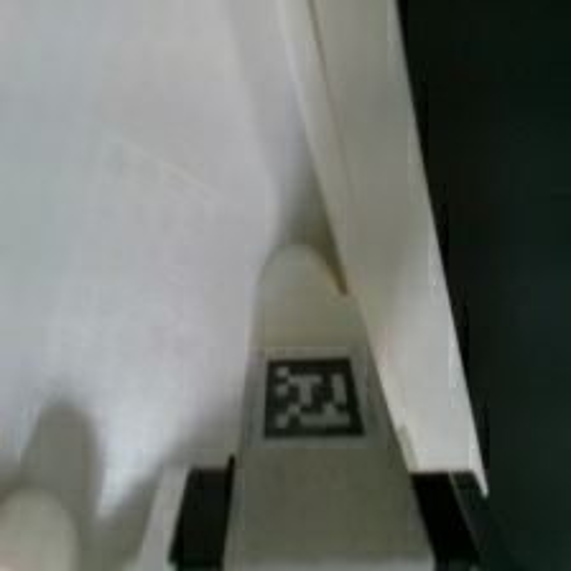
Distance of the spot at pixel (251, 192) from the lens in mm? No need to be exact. 138
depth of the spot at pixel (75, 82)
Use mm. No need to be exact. 127
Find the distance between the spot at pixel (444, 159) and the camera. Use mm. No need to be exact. 144
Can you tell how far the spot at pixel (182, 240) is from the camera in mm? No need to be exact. 139
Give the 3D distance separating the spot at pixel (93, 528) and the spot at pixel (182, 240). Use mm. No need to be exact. 75
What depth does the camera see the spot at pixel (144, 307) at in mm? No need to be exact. 143
